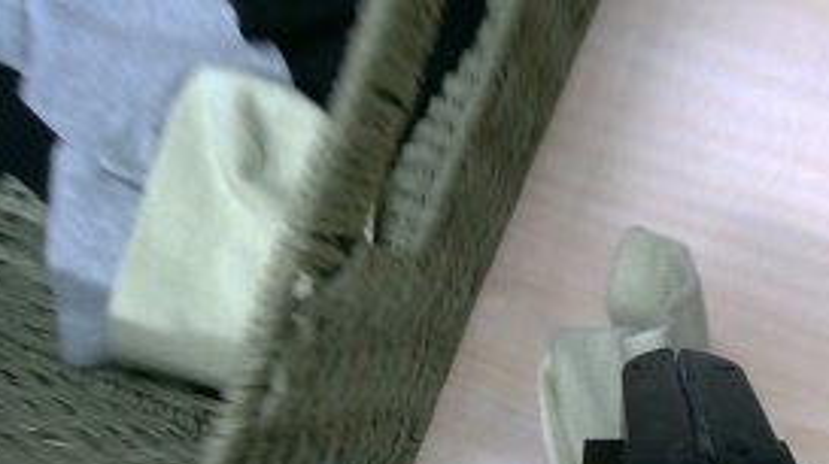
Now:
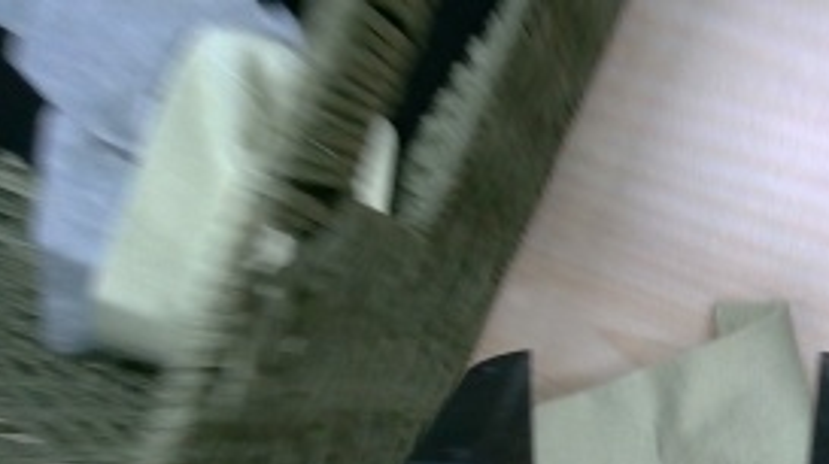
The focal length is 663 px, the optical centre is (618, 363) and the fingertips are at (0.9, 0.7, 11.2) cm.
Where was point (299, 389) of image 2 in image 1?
[317, 397]
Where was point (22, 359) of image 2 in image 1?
[38, 371]
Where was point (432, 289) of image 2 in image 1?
[422, 305]
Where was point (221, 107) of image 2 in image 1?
[216, 137]
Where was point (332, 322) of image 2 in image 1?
[343, 341]
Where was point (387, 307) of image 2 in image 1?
[385, 324]
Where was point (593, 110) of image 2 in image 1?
[555, 138]
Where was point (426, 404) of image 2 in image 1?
[415, 402]
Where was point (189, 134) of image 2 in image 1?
[189, 164]
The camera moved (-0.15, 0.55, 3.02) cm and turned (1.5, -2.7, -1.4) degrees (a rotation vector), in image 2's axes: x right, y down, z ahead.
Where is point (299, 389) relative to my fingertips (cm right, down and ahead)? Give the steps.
In image 1: (317, 397)
Lens distortion: small
Without the rotation = (317, 397) rotated by (-1.5, 2.7, 1.4) degrees = (353, 407)
Shift in x = 353 − 299 = 54 px
Pixels from centre = 353 − 618 = -265 px
Depth = (focal length × move right − pixels from centre × move ahead) ÷ shift = (663 × (-0.15) − (-265) × 3.02) ÷ 54 = (-99.45 − (-800.3)) ÷ 54 = 700.85 ÷ 54 = 13.0 cm
Right of the camera = (x − centre x) × depth ÷ focal length = (299 − 618) × 13.0 ÷ 663 = -6.3 cm
Down from the camera = (y − centre y) × depth ÷ focal length = (389 − 363) × 13.0 ÷ 663 = 0.5 cm
From the fingertips = (right, down, depth) − fingertips = (-6.3, 0.5, 13.0) − (0.9, 0.7, 11.2) = (-7.2, -0.2, 1.8) cm
Would closing now pinch that exact spot? no
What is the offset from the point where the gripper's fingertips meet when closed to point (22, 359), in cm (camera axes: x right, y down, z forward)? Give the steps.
In image 1: (38, 371)
Lens distortion: small
Without the rotation = (38, 371) rotated by (-1.5, 2.7, 1.4) degrees = (91, 374)
Shift in x = 91 − 22 = 69 px
Pixels from centre = 91 − 618 = -527 px
Depth = (focal length × move right − pixels from centre × move ahead) ÷ shift = (663 × (-0.15) − (-527) × 3.02) ÷ 69 = (-99.45 − (-1591.54)) ÷ 69 = 1492.09 ÷ 69 = 21.6 cm
Right of the camera ≈ -19.6 cm
Down from the camera ≈ -0.1 cm
From the fingertips = (right, down, depth) − fingertips = (-19.6, -0.1, 21.6) − (0.9, 0.7, 11.2) = (-20.5, -0.8, 10.4) cm
Would closing now pinch that exact spot? no
